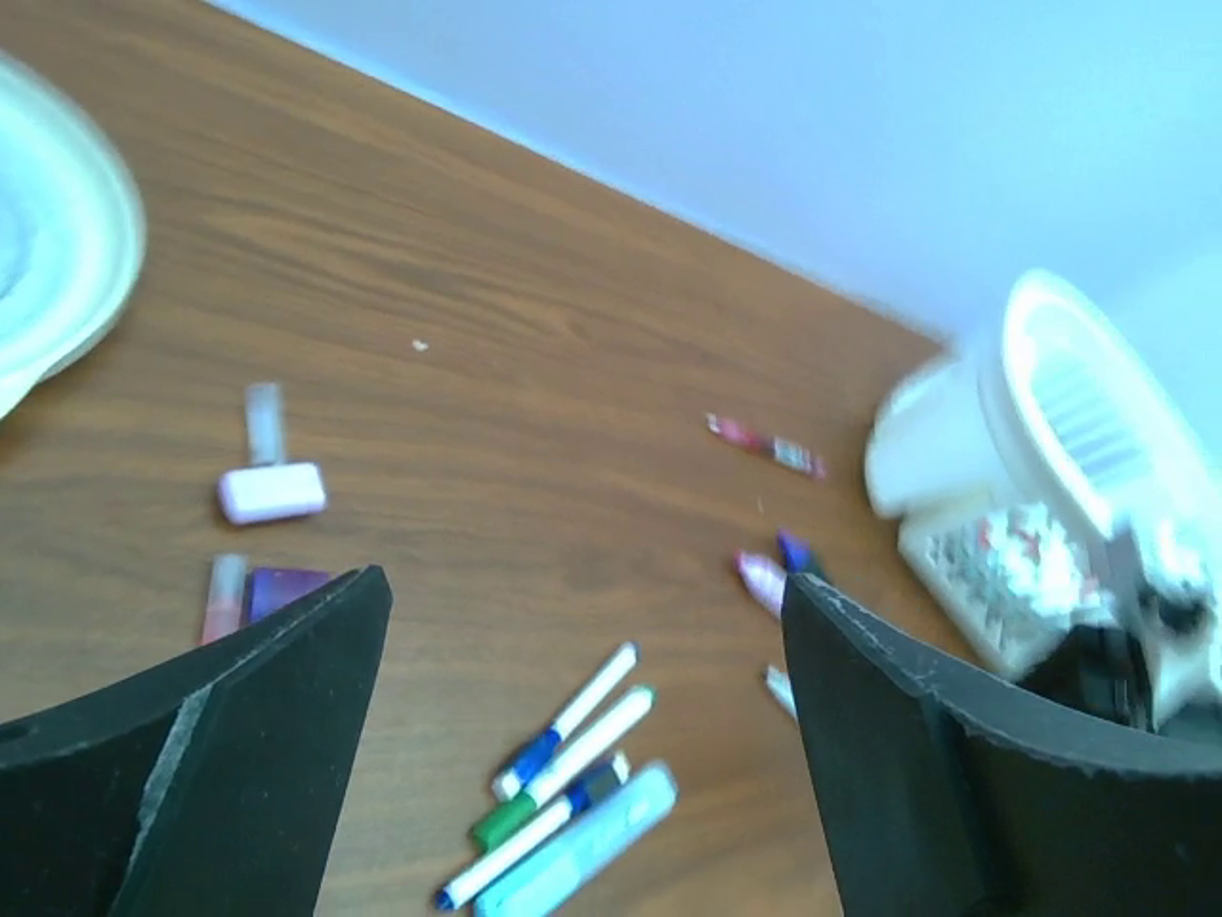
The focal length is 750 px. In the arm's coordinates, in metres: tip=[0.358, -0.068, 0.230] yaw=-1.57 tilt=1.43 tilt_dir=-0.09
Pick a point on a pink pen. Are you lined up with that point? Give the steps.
Pink pen: pixel (760, 574)
Going straight down, the gripper lands at: (306, 762)
Offset right in the picture ≈ 0.262 m
Offset up in the picture ≈ 0.144 m
Picture right, in the arm's axes = (cos(yaw), sin(yaw)) = (cos(-1.57), sin(-1.57)) = (0.001, -1.000)
Picture up, in the arm's axes = (-sin(yaw), cos(yaw)) = (1.000, 0.001)
Move = offset right × picture right + offset up × picture up = 0.262 × (0.001, -1.000) + 0.144 × (1.000, 0.001) = (0.144, -0.262) m
Target = tip + move = (0.358, -0.068) + (0.144, -0.262) = (0.502, -0.330) m
Length of the move = √(0.144² + (-0.262)²) = 0.299 m
Lined up (within 0.02 m)? 0.299 ≥ 0.02, so no
